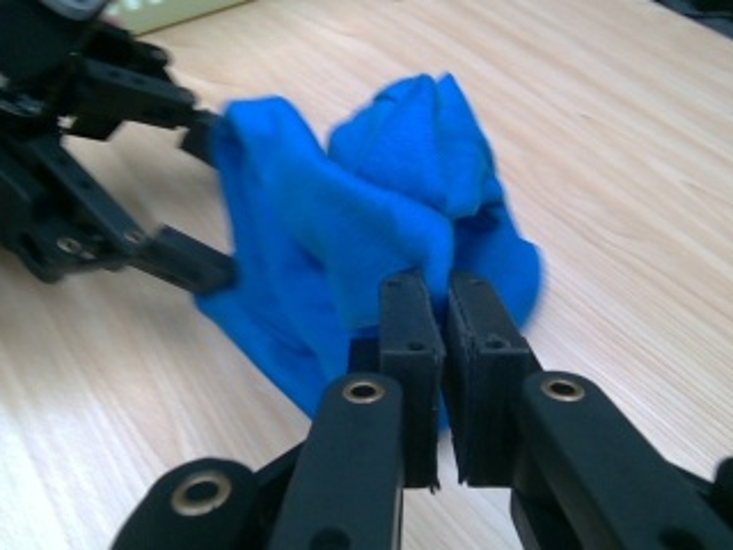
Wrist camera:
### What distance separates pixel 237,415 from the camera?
Roughly 0.190 m from the viewpoint.

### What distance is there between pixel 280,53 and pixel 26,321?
Around 0.226 m.

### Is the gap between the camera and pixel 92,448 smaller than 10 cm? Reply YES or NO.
NO.

